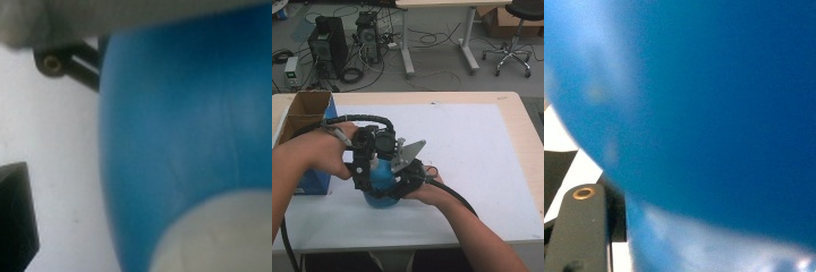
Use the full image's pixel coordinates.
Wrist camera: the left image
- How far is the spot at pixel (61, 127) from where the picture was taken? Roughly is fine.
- 11 inches
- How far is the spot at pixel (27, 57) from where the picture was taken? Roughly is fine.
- 10 inches
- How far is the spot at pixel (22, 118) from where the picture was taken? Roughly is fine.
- 11 inches
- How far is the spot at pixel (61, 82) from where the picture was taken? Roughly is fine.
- 10 inches
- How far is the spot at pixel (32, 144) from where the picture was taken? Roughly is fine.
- 11 inches
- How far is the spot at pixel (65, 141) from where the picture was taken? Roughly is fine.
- 11 inches
